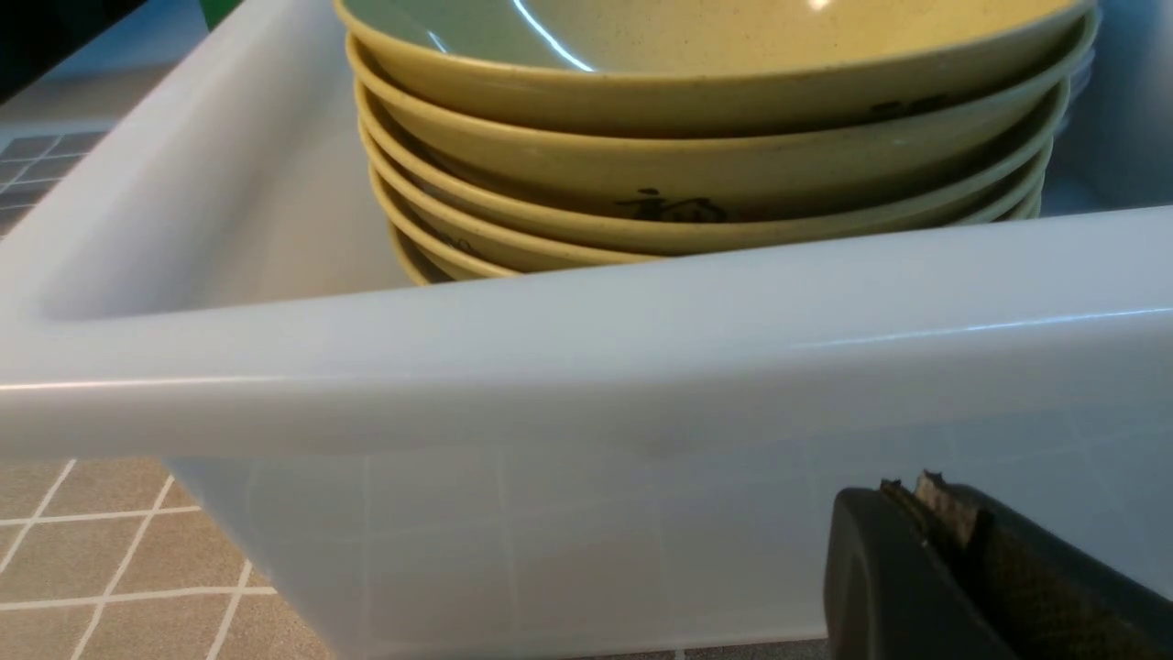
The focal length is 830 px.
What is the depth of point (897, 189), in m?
0.194
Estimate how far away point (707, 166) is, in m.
0.182
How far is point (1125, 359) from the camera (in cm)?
12.5
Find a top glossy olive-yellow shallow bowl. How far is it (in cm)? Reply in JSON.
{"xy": [808, 76], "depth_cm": 16.6}
